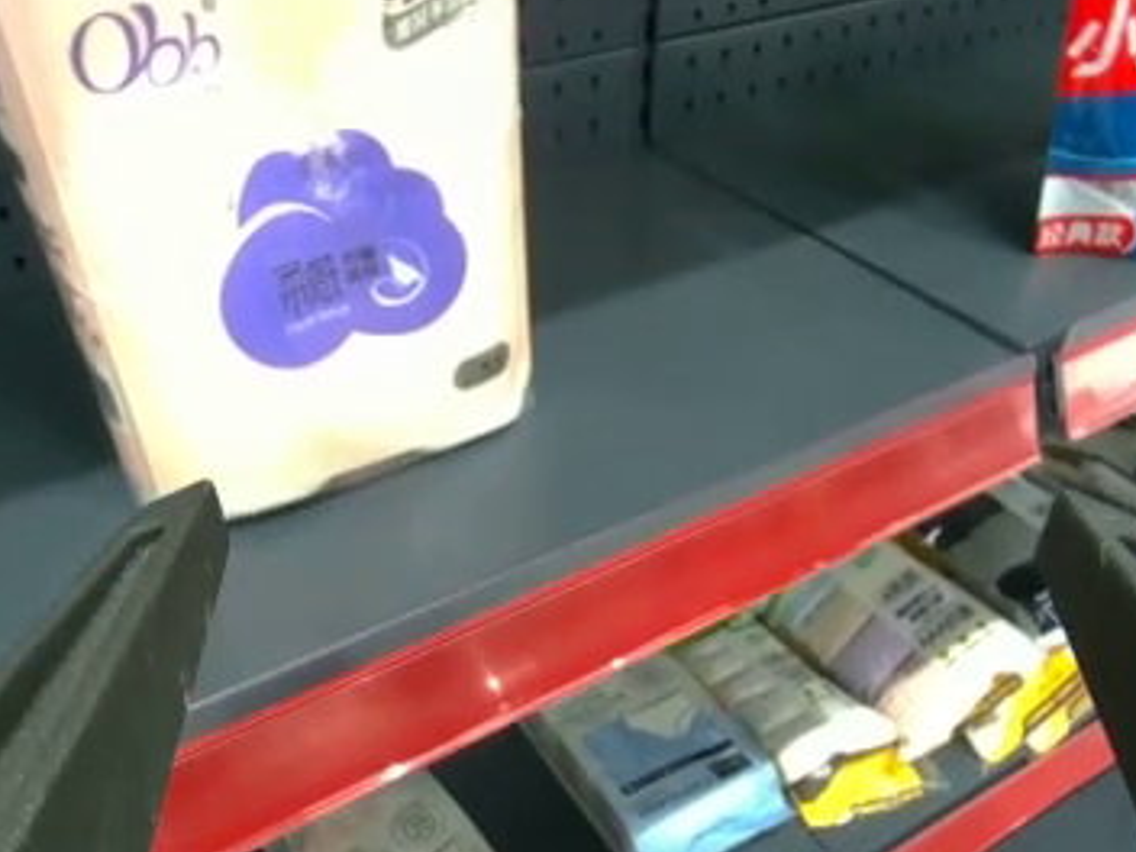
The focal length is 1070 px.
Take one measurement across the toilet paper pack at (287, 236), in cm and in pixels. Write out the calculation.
Real size ~ 15.3 cm
Edge pixels: (44, 247), (521, 227)
Size in the image = sqrt((521 - 44)**2 + (247 - 227)**2) = 477 px
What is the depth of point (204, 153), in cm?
30.7
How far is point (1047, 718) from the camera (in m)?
0.804
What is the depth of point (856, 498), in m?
0.423
